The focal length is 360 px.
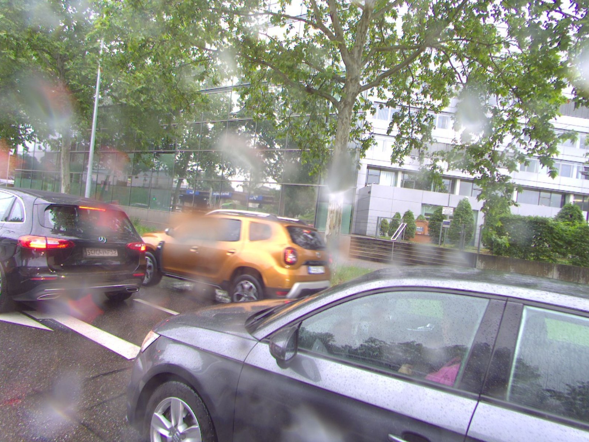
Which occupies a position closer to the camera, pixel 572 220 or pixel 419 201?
pixel 572 220

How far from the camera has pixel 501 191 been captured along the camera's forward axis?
328 inches

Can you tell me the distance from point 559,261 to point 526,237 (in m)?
1.53

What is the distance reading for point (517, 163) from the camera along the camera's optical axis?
8415mm

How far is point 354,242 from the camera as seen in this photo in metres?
20.3

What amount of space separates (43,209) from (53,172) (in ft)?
132

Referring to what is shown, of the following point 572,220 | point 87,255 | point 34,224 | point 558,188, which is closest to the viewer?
point 34,224

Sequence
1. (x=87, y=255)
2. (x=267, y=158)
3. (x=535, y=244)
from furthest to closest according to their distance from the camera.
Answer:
1. (x=267, y=158)
2. (x=535, y=244)
3. (x=87, y=255)

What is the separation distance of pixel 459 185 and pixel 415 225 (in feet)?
63.9

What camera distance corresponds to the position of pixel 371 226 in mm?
37351

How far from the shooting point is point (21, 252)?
4440 mm

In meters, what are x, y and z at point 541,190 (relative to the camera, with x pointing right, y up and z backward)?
(31.46, 3.76, -44.97)

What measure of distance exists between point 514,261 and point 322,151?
9689mm

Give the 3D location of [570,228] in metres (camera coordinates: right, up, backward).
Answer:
(11.29, -0.27, -14.38)

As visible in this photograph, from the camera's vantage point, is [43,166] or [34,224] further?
[43,166]

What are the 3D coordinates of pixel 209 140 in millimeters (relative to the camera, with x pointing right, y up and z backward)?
(-9134, 8378, -40139)

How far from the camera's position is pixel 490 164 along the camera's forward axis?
8.45 m

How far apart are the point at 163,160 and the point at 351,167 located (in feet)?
90.9

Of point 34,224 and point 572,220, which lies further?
point 572,220

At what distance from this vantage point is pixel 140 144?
738 inches

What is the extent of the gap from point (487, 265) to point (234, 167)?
25.8m

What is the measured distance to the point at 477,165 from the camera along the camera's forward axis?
8748 millimetres

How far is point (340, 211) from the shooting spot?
988 cm
